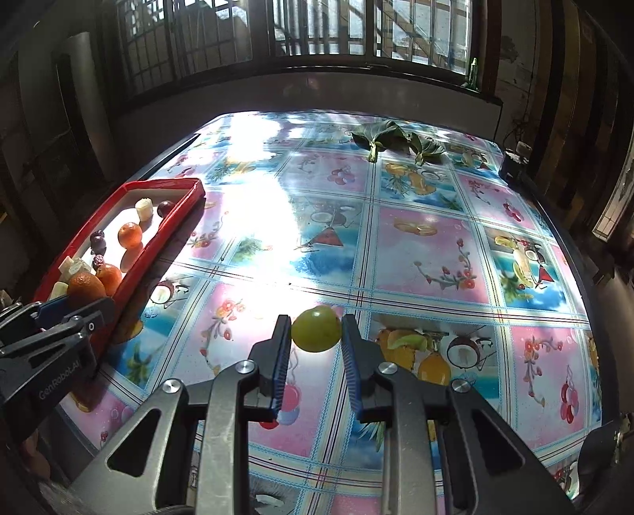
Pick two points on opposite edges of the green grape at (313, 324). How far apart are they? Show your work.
True span ≈ 2.3 cm
Edges: (308, 309), (324, 351)
Apparent span = √((324 - 308)² + (351 - 309)²) = 45 px
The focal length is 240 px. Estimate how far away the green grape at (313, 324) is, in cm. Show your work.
Distance = focal length × true span / apparent span = 240 × 2.3 / 45 = 12.3 cm
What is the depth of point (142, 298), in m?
0.212
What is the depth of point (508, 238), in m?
0.253
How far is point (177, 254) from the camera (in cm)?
25.3
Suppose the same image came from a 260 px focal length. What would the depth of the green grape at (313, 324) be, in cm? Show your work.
Distance = focal length × true span / apparent span = 260 × 2.3 / 45 = 13.3 cm
